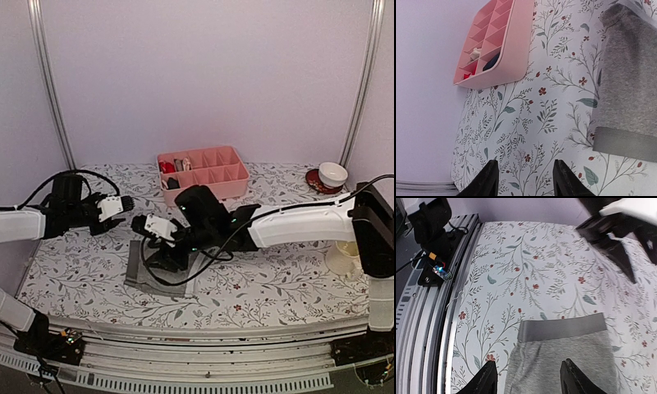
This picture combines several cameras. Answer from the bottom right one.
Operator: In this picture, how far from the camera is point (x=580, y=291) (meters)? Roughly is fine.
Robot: 0.27
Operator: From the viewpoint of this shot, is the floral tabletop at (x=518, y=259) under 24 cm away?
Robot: no
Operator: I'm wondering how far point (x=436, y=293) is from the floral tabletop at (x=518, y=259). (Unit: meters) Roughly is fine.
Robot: 0.20
